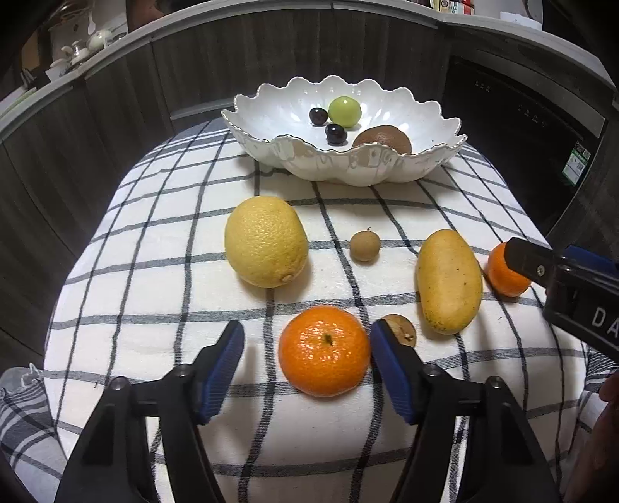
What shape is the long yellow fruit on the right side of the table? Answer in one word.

Oval

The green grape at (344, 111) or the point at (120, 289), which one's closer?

The point at (120, 289), I think.

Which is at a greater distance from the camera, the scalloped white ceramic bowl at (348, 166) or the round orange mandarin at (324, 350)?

Looks like the scalloped white ceramic bowl.

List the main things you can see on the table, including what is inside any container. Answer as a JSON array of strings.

["white bowl", "green round fruit", "two small dark round fruits", "brown fruit", "yellow lemon", "two small brown round fruits", "yellow elongated fruit", "two orange citrus fruits", "checked tablecloth"]

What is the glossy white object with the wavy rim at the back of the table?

A bowl

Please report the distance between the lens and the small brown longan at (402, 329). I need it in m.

Somewhere near 0.119 m.

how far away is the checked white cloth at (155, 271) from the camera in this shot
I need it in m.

0.172 m from the camera.

